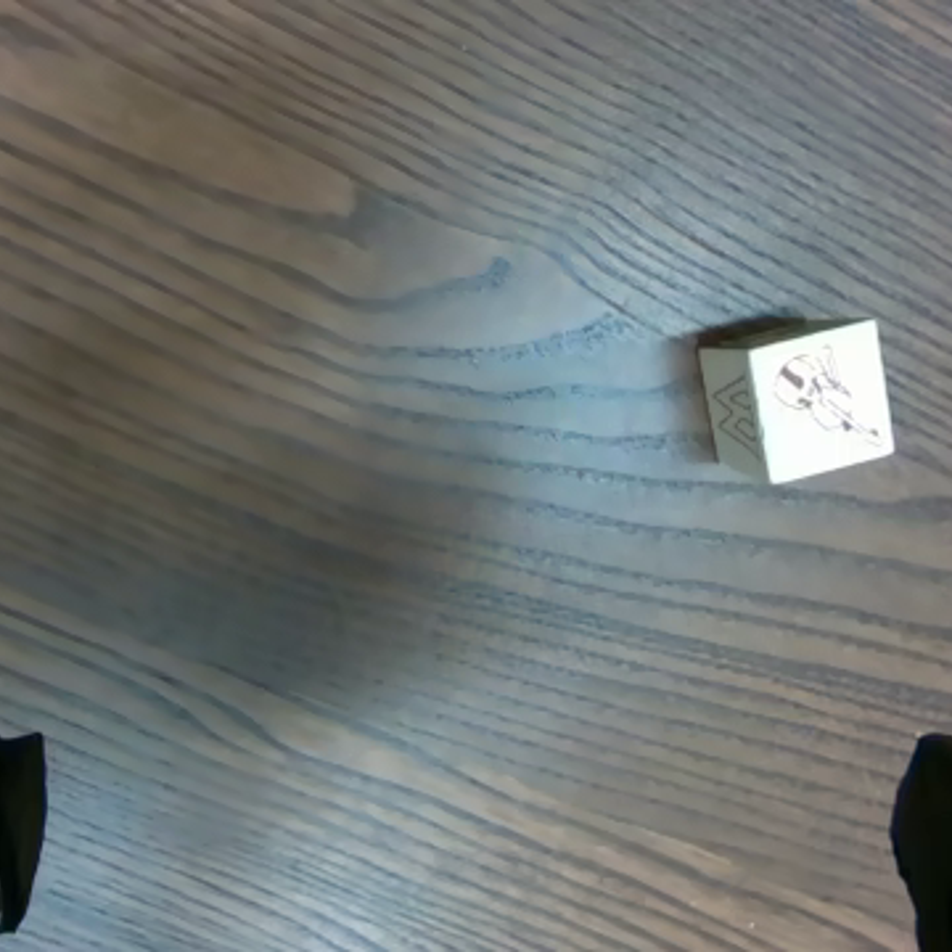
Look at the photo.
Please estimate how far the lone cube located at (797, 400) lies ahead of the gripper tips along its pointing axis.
Something like 10.6 cm.

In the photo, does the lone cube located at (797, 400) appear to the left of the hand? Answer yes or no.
no

